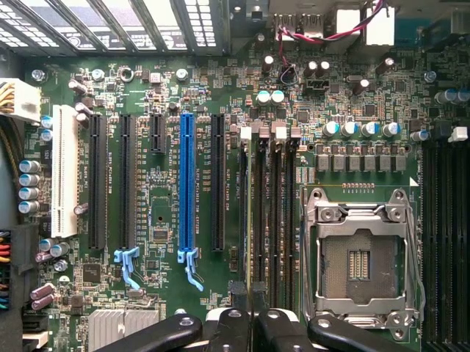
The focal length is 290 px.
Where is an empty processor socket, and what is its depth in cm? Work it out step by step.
Pixel: (360, 257)
Opposite edges: (313, 256), (405, 256)
Size in the image = 405 - 313 = 92 px
Real size ≈ 6.3 cm
Depth = focal length · real size / size in the image = 290 · 6.3 / 92 = 19.9 cm
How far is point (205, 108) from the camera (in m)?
0.20
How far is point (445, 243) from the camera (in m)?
0.19
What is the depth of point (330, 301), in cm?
19.1
